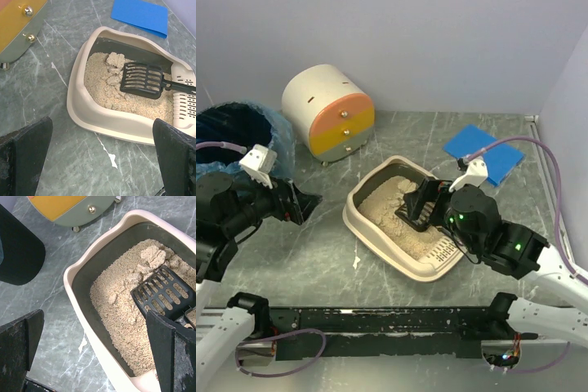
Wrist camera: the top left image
Which direction, left or right, aligns the end effector with the litter box at pixel column 74, row 104?
[1] left [2] right
Answer: [1] left
For this image, determine the depth of the litter box at pixel column 74, row 104.
[1] 39.0 cm [2] 20.6 cm
Answer: [1] 39.0 cm
